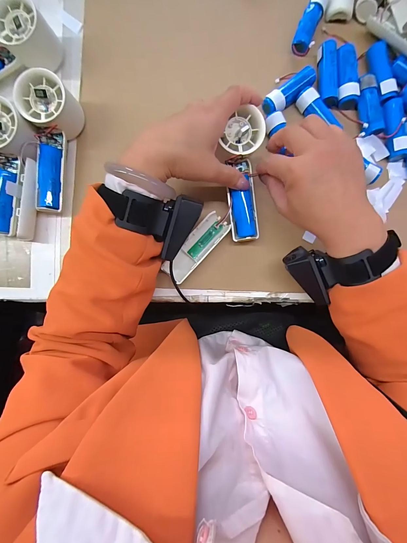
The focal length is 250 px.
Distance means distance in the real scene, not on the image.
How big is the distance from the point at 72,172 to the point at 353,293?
1.216 feet

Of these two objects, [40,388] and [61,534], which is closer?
[61,534]

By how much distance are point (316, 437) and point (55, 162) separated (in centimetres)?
39.6

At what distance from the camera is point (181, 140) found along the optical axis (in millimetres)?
231

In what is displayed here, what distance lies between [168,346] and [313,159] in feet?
0.773

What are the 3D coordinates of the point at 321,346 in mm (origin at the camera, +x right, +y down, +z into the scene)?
(126, 81, 272)

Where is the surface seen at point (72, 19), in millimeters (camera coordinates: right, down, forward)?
(-177, -341, 345)

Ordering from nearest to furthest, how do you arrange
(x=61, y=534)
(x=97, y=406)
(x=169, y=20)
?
(x=61, y=534) → (x=97, y=406) → (x=169, y=20)

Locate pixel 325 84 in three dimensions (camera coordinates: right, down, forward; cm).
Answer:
(15.4, -23.7, 32.2)

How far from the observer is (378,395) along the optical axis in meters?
0.223

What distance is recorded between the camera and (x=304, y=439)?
0.690 feet

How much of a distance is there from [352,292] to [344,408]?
12.2cm

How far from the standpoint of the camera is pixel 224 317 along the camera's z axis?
0.423 meters

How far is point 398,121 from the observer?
314 mm

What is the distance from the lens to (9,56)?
1.033 feet

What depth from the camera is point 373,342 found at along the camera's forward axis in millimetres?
268

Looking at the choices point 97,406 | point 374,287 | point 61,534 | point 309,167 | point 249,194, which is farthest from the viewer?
point 249,194

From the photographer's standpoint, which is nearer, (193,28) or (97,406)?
(97,406)

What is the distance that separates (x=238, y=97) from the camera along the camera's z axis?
25.9 centimetres

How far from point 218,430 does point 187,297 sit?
0.157 metres

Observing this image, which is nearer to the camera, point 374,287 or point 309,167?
point 309,167

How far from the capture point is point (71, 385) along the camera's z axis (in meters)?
0.223

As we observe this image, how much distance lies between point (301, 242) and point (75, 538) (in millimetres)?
320
